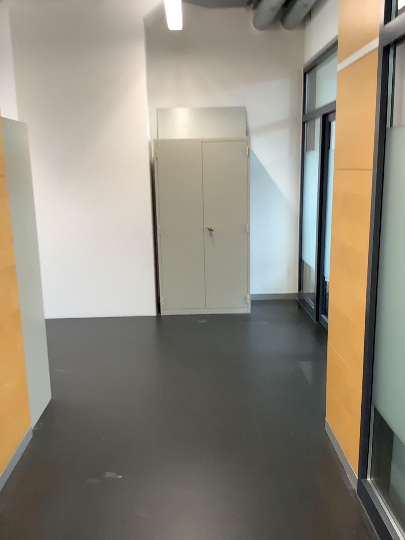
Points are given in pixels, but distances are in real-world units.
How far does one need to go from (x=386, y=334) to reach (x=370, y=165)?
2.43ft

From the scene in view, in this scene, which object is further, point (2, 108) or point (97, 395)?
point (97, 395)

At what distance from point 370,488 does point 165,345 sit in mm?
2366

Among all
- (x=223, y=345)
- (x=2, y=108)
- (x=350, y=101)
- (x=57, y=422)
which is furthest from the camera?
(x=223, y=345)

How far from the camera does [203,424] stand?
304 cm

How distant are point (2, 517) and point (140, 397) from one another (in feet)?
4.18

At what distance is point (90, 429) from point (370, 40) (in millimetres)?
2631

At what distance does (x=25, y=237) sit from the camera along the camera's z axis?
294cm

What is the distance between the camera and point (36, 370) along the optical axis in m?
3.08

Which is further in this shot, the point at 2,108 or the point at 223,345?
the point at 223,345

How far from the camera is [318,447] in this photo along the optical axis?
2766 mm

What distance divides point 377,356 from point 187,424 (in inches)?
53.2

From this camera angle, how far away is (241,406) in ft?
10.7

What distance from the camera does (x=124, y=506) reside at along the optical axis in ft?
7.67

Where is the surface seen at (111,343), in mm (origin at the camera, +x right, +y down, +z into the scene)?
(-852, 684, 4483)

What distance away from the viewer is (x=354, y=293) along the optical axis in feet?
7.98

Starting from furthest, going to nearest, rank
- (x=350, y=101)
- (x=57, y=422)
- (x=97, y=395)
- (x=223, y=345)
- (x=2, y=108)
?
(x=223, y=345) > (x=97, y=395) > (x=57, y=422) > (x=2, y=108) > (x=350, y=101)

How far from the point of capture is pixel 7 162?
2669 millimetres

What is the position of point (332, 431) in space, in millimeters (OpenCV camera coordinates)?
(725, 903, 2712)

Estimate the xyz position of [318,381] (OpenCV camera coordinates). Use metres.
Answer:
(0.86, 0.83, 3.59)

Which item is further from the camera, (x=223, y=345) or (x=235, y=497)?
(x=223, y=345)

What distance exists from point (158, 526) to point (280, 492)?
0.62 m

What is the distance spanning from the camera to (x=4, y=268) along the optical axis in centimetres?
250
